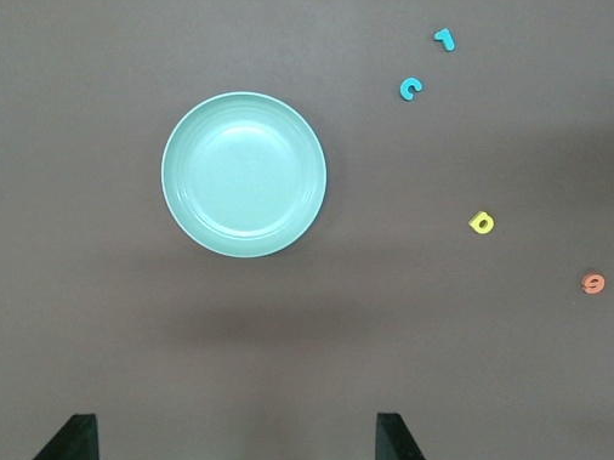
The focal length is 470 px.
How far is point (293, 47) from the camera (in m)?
0.550
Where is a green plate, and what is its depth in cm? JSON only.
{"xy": [244, 168], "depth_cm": 57.9}
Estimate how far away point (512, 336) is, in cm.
63.2
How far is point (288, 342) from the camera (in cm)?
63.9
